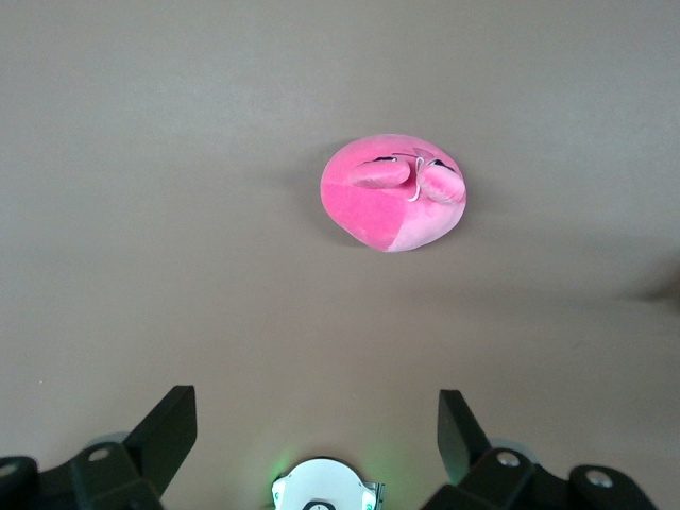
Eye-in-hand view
In the wrist camera image, what side-to-side and up-down translation aligns the tool tip with the pink toy? Use m. A rough figure will do. Just the number. Positive means left and down.
Answer: [-0.06, -0.11]
Would the hand remain short of the pink toy following a 0.1m forward move along its axis?
Answer: yes
